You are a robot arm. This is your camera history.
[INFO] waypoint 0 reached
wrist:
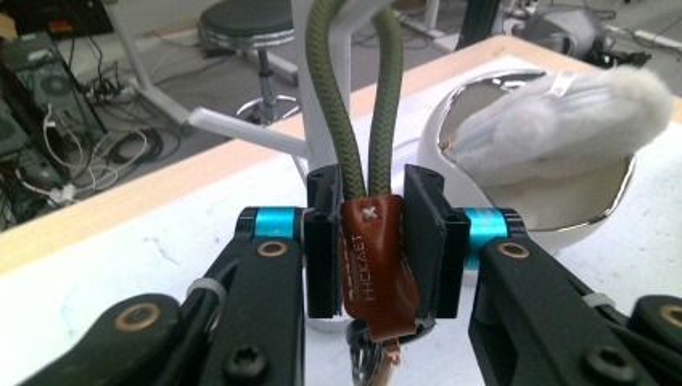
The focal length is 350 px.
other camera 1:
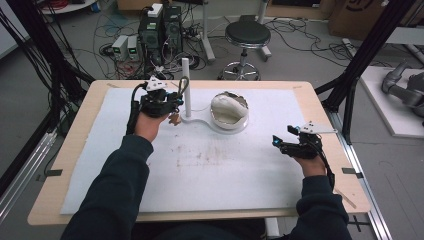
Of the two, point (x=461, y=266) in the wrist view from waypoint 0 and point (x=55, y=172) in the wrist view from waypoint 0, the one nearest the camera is point (x=461, y=266) in the wrist view from waypoint 0.
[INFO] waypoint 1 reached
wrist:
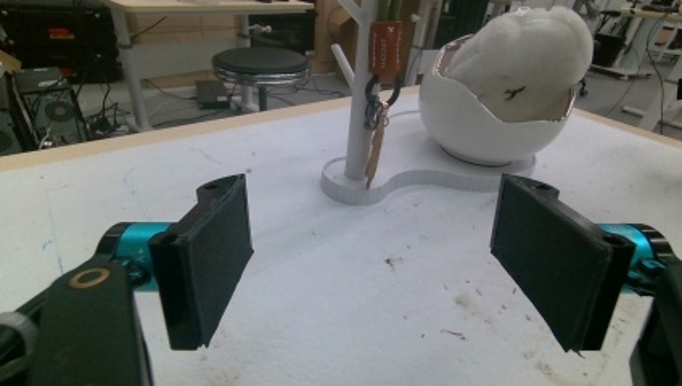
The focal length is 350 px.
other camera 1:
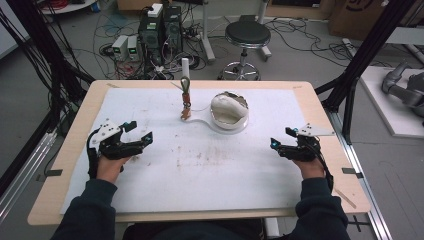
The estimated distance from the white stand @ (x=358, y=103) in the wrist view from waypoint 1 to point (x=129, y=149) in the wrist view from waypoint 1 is 22 centimeters.
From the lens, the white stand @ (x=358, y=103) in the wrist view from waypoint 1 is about 26 centimeters away.
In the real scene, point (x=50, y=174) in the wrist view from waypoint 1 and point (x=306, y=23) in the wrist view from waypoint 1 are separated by 267 centimeters, point to point.
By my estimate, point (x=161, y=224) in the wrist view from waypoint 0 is 30 centimeters from the camera.
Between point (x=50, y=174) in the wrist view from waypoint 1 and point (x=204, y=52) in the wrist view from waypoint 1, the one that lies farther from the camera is point (x=204, y=52) in the wrist view from waypoint 1.
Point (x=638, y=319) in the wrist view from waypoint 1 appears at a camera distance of 21 centimeters.
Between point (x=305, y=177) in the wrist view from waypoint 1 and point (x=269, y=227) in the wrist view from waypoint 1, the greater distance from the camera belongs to point (x=305, y=177) in the wrist view from waypoint 1.
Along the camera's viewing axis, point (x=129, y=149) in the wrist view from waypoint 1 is 33 centimeters out.
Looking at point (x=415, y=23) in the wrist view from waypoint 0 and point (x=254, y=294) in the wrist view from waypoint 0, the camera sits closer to point (x=254, y=294) in the wrist view from waypoint 0.
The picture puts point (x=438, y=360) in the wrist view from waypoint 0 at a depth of 22 centimeters.
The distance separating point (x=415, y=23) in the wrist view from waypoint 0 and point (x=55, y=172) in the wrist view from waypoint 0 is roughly 204 centimeters.
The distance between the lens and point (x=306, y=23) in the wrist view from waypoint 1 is 264 centimeters.
